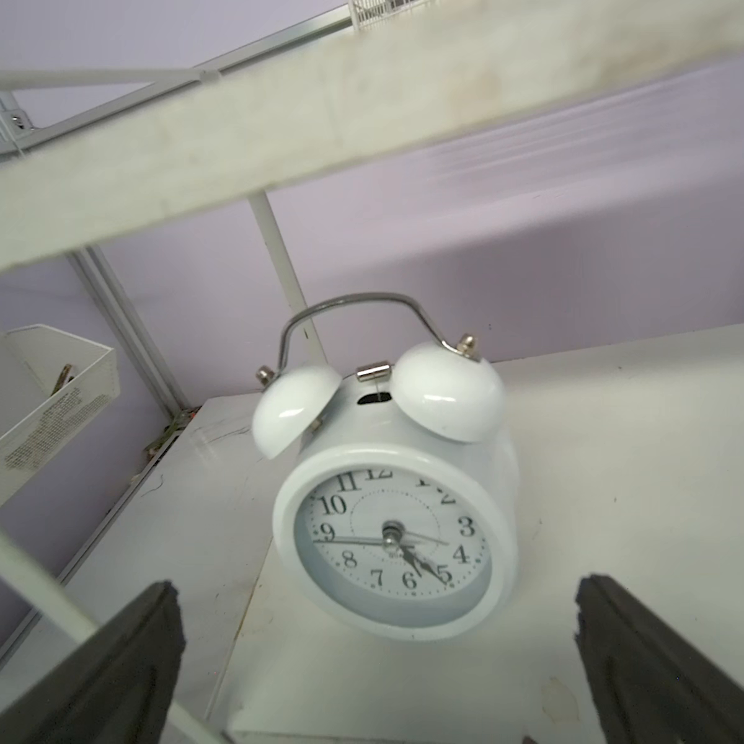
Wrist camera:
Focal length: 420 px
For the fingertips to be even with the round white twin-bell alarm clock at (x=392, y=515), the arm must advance 42mm.
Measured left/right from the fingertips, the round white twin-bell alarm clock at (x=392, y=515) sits 5mm right.
